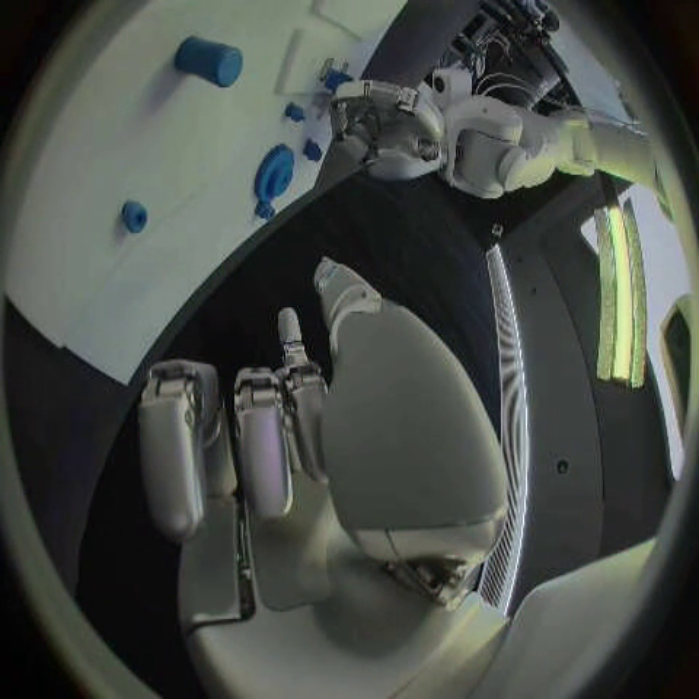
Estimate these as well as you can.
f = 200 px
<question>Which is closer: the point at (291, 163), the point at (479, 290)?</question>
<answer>point at (291, 163)</answer>
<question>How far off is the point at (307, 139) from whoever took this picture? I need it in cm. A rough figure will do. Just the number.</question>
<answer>20</answer>
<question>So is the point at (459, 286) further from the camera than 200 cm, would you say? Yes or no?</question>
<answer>no</answer>
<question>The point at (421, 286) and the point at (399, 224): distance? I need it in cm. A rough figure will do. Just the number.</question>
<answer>36</answer>
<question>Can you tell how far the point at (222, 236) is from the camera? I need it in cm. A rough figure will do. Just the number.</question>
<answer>19</answer>
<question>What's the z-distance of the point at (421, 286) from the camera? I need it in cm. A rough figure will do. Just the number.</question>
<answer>104</answer>
